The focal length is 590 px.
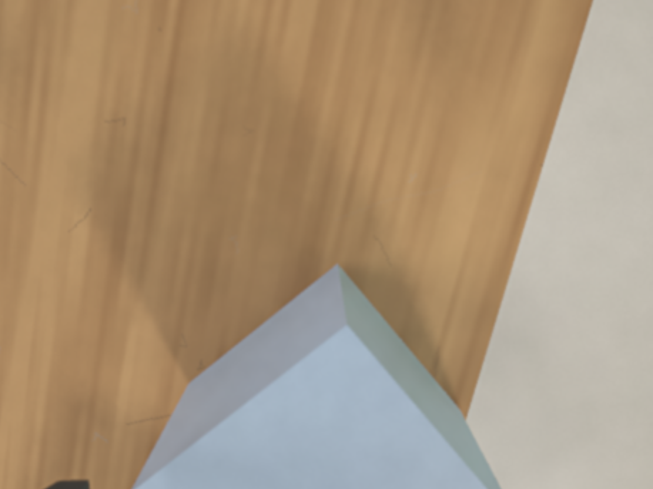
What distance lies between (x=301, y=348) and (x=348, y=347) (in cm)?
1.0

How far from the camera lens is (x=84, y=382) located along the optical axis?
15.1 cm

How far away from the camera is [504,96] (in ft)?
0.46

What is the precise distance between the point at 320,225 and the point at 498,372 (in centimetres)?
5.9

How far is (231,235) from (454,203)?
54 millimetres

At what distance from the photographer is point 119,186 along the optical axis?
14.3 cm

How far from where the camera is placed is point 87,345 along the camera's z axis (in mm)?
149

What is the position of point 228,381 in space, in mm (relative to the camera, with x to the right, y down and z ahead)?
(-20, 29, 122)

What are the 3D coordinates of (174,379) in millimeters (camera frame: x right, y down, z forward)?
(-40, 35, 151)

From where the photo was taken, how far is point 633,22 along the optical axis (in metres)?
0.14

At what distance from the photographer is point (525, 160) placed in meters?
0.14

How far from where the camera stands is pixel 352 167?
0.468 feet

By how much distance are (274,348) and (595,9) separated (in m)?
0.10

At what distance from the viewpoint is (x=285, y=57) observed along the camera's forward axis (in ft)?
0.45
